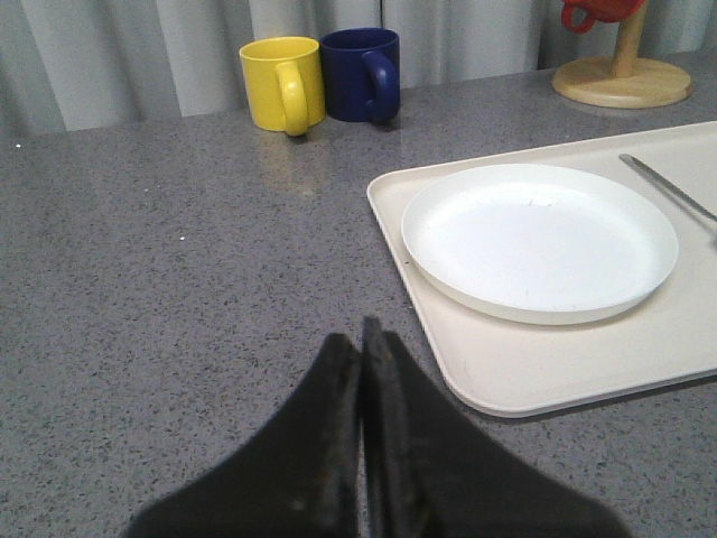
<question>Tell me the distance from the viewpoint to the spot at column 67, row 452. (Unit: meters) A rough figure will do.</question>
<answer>0.29 meters</answer>
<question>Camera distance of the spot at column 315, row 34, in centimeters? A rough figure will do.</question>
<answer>67 centimeters</answer>
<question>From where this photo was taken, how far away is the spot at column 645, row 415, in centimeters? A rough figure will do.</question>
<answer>29 centimeters</answer>
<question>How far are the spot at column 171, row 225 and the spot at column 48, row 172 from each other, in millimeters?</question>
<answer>201 millimeters</answer>
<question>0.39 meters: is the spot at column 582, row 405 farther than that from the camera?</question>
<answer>No</answer>
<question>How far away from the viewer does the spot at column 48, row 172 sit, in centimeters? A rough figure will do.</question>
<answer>57 centimeters</answer>
